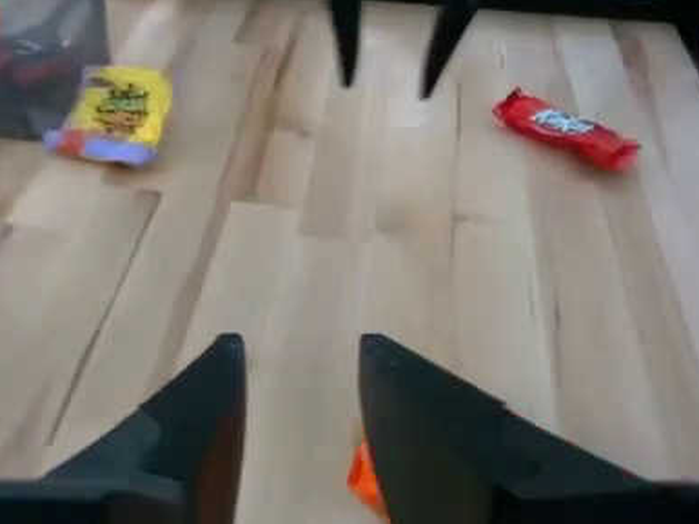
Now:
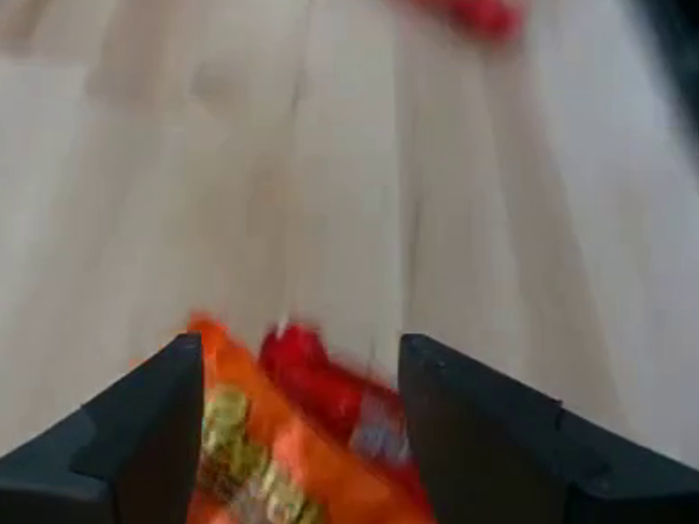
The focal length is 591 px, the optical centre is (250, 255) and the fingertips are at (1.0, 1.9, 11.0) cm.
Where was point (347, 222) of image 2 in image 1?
[503, 327]
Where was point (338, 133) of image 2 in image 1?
[489, 257]
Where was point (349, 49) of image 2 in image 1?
[490, 189]
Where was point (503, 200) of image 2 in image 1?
[627, 307]
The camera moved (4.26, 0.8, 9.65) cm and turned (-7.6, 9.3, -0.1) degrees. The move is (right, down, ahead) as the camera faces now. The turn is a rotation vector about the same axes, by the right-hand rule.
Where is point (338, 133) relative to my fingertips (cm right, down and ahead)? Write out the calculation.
In image 1: (489, 257)
Lens distortion: small
With the camera's turn undone = (489, 257) rotated by (7.6, -9.3, 0.1) degrees = (385, 180)
Disparity in x = 385 - 338 = 47 px
Pixels from centre = 385 - 250 = 135 px
Depth = (focal length × move right - pixels from centre × move ahead) / disparity = (591 × 4.26 - 135 × 9.65) / 47 = (2517.66 - 1302.75) / 47 = 1214.91 / 47 = 25.8 cm
Right of the camera = (x - centre x) × depth / focal length = (338 - 250) × 25.8 / 591 = 3.8 cm
Down from the camera = (y - centre y) × depth / focal length = (133 - 255) × 25.8 / 591 = -5.3 cm
Offset = (right, down, depth) - fingertips = (3.8, -5.3, 25.8) - (1.0, 1.9, 11.0) = (2.8, -7.2, 14.8) cm
Between the fingers? no
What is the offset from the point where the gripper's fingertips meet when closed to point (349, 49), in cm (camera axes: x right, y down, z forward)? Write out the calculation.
In image 1: (490, 189)
Lens distortion: small
With the camera's turn undone = (490, 189) rotated by (7.6, -9.3, 0.1) degrees = (389, 114)
Disparity in y = 114 - 49 = 65 px
Pixels from centre = 114 - 255 = -141 px
Depth = (focal length × move down - pixels from centre × move ahead) / disparity = (591 × 0.8 - (-141) × 9.65) / 65 = (472.8 - (-1360.65)) / 65 = 1833.45 / 65 = 28.2 cm
Right of the camera = (x - centre x) × depth / focal length = (349 - 250) × 28.2 / 591 = 4.7 cm
Down from the camera = (y - centre y) × depth / focal length = (49 - 255) × 28.2 / 591 = -9.8 cm
Offset = (right, down, depth) - fingertips = (4.7, -9.8, 28.2) - (1.0, 1.9, 11.0) = (3.7, -11.7, 17.2) cm
Between the fingers? no
